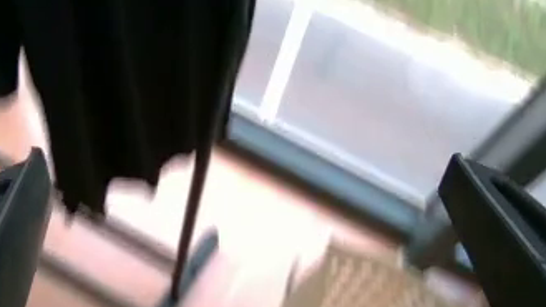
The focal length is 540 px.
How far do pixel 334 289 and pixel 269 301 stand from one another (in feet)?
0.722

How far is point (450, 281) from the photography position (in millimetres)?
1436

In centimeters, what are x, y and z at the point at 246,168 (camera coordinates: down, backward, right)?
(4.3, -148.9, -8.1)

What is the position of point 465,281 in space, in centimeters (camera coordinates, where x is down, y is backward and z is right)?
(33.6, -143.9, 49.5)

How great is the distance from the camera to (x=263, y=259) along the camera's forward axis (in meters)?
1.342

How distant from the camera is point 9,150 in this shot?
1.322m

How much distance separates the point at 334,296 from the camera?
3.728 ft

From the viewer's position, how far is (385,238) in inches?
58.55

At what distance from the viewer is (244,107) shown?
5.085 feet

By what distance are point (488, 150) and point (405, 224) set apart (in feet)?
1.162

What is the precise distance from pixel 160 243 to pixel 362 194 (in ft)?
1.843

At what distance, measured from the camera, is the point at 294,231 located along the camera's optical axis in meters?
1.415

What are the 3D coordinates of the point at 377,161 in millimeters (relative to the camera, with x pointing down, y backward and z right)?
(26, -1487, 272)

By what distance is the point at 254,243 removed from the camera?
1.363 m

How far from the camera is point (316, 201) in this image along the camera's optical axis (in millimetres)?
1490
